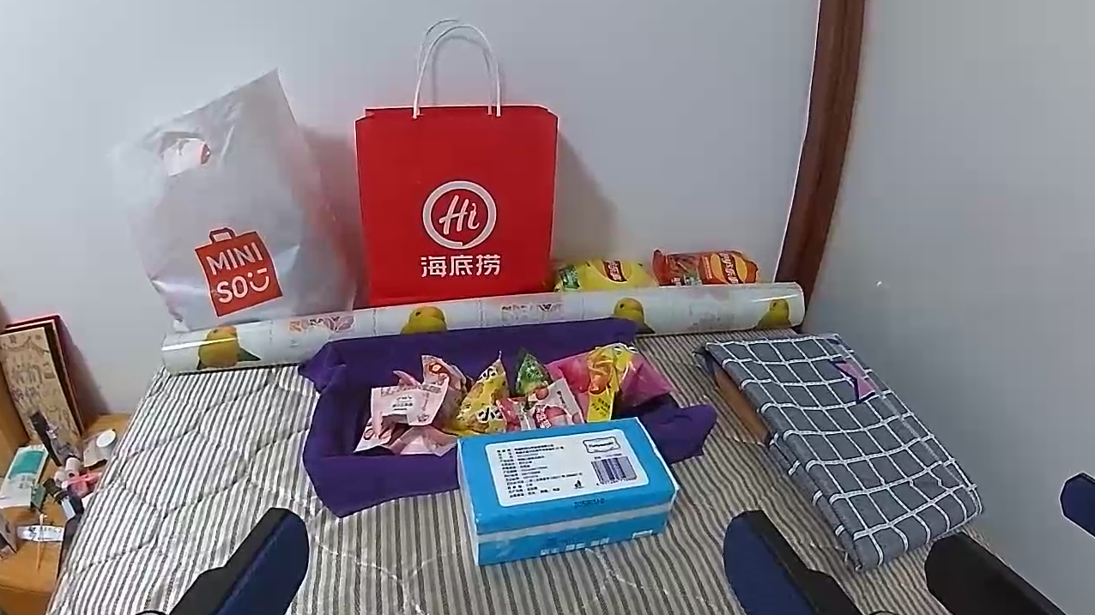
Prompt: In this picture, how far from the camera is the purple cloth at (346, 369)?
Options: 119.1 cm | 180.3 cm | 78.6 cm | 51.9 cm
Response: 51.9 cm

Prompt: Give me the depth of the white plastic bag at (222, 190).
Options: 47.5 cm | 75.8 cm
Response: 47.5 cm

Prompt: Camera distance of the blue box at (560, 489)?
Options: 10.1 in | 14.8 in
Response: 14.8 in

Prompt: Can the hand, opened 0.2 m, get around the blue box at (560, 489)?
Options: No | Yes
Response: Yes

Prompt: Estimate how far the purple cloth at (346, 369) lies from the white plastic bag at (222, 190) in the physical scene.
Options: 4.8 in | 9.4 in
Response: 9.4 in

